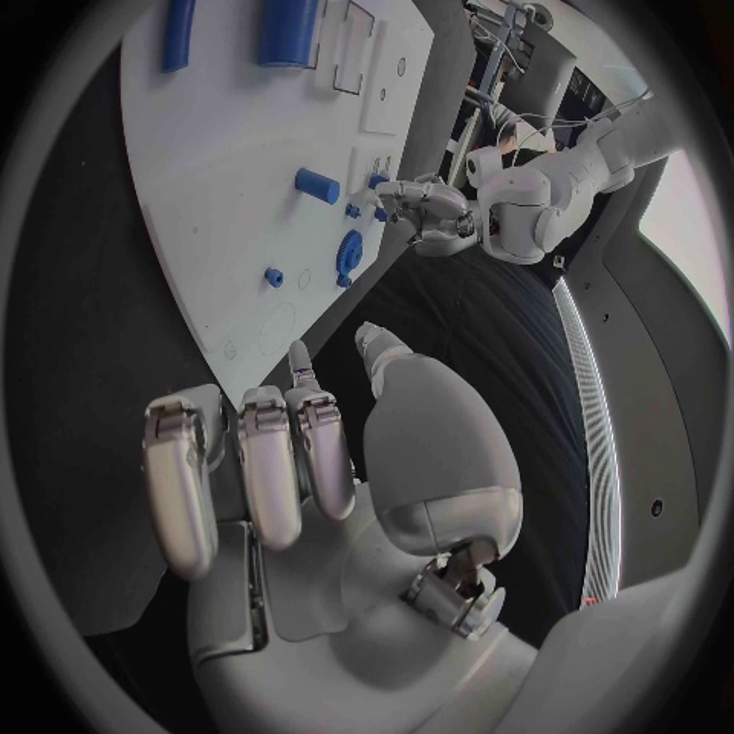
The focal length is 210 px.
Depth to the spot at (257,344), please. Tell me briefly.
Somewhere near 22.0cm.

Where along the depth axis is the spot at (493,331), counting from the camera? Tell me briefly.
Around 122.3cm.

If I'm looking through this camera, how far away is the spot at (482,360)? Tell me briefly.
Close to 106.6cm.

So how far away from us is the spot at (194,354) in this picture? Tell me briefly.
Around 14.8cm.

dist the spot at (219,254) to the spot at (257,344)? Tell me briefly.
~11.7cm

